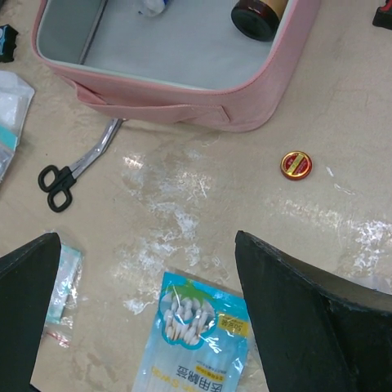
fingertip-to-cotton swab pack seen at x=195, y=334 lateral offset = Right 0.04 m.
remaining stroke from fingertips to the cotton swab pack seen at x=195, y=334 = 0.01 m.
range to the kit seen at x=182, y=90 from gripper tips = 0.15 m.
